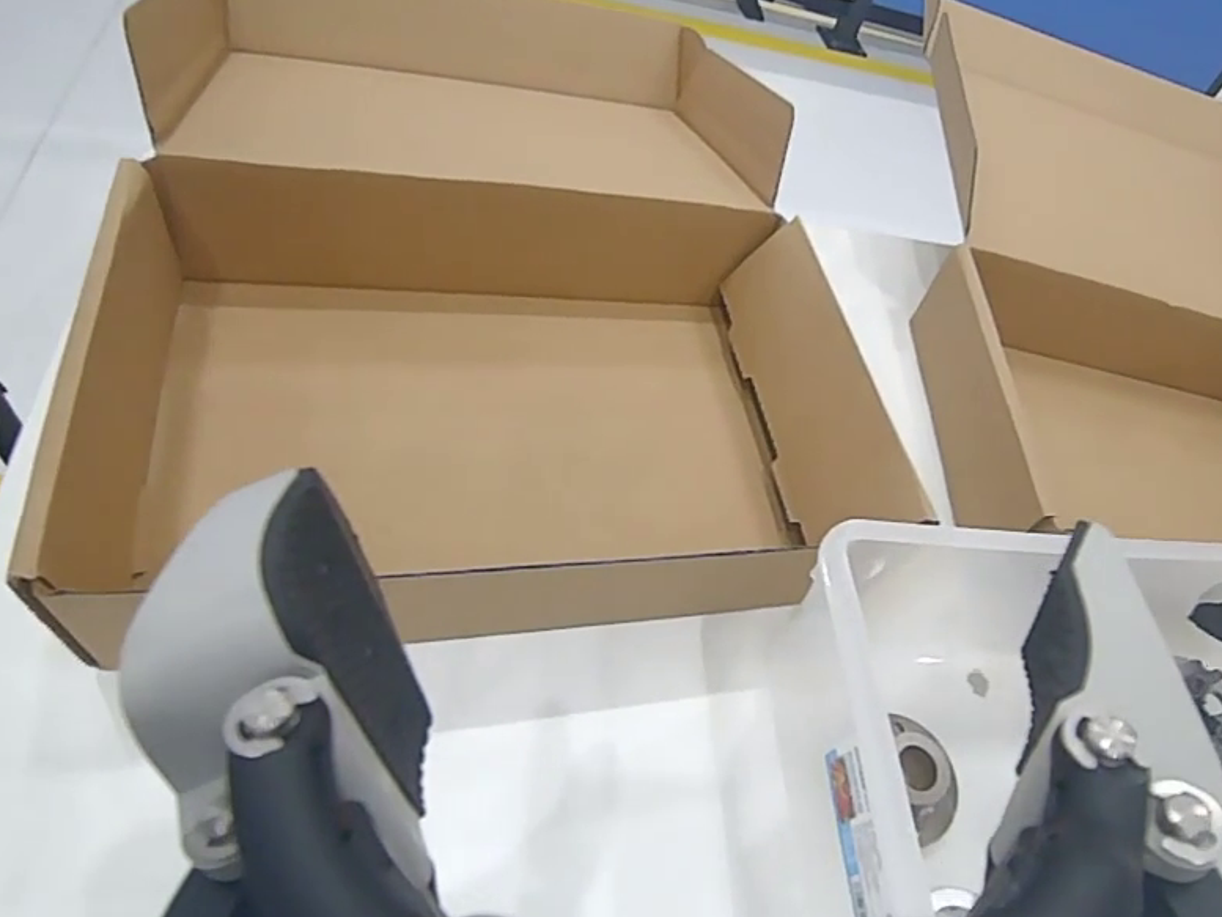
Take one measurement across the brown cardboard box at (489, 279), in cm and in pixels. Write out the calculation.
True size: about 33.0 cm
Opposite edges: (78, 313), (813, 253)
Size in pixels = sqrt((813 - 78)^2 + (313 - 253)^2) = 737 px
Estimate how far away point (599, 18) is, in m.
0.506
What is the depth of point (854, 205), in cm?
159.8
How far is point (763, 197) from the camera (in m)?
0.431
